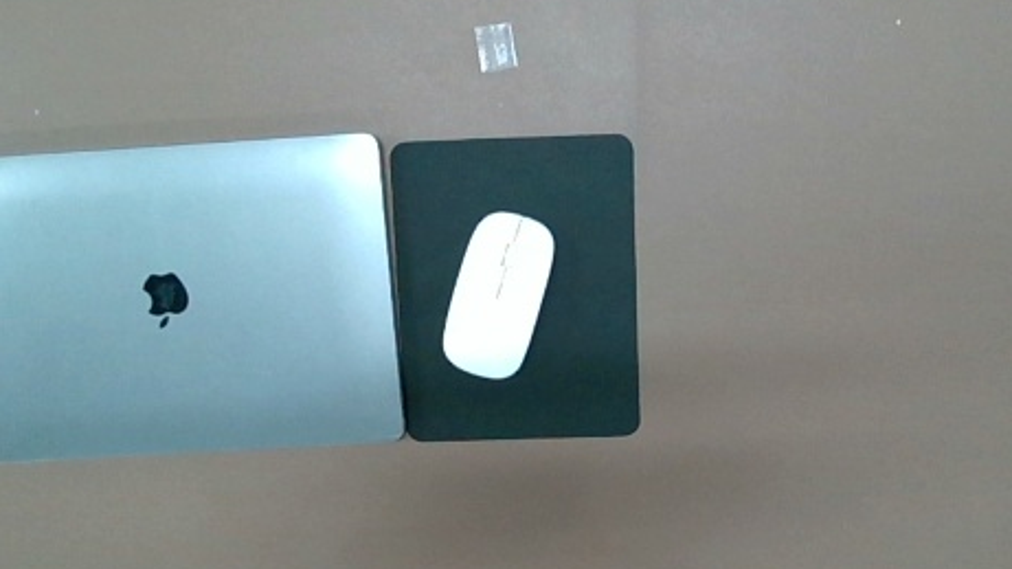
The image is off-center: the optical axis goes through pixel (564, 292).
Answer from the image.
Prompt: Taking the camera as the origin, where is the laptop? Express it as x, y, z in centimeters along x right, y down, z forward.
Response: (-25.4, 0.2, 57.6)

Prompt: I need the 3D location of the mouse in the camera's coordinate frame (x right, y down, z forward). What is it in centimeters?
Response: (-4.1, -0.7, 56.1)

